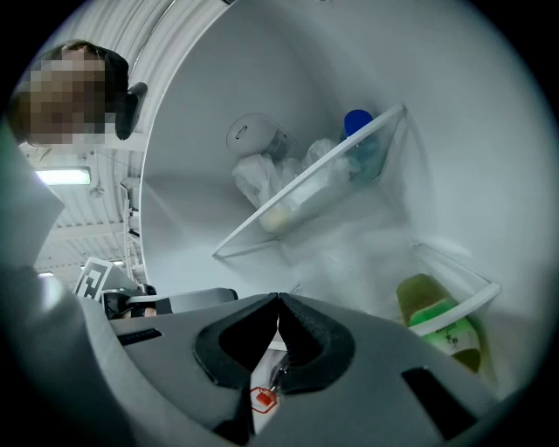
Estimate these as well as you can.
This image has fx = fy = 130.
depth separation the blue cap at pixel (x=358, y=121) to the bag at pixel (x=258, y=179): 0.172 metres
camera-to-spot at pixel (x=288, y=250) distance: 0.493 metres
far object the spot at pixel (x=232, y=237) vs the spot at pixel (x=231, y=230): The spot at pixel (x=231, y=230)
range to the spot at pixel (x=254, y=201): 0.352 metres
